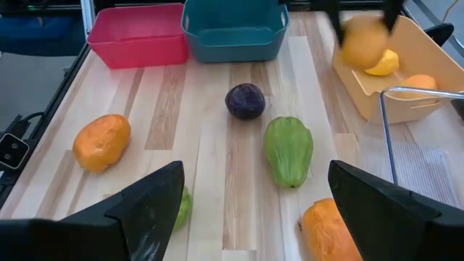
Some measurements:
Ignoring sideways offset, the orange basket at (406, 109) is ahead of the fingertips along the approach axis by 24 cm.
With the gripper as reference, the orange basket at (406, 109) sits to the right.
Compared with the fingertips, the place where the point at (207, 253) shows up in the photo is lower.
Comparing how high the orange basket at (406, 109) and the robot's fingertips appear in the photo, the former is higher.
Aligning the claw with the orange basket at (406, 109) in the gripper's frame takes 24 cm right and 3 cm down.
